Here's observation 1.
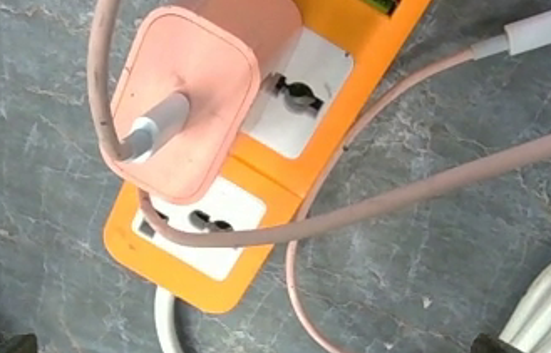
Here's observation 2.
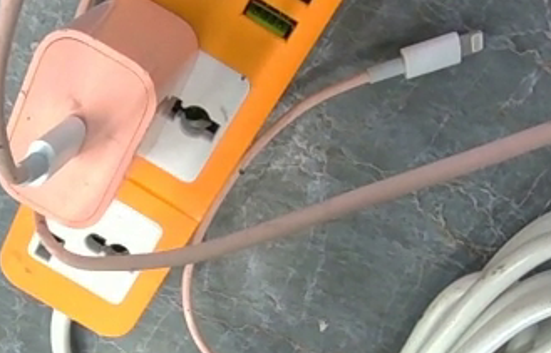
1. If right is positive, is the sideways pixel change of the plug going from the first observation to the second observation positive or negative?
Negative.
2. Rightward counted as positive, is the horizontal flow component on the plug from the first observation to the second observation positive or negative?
Negative.
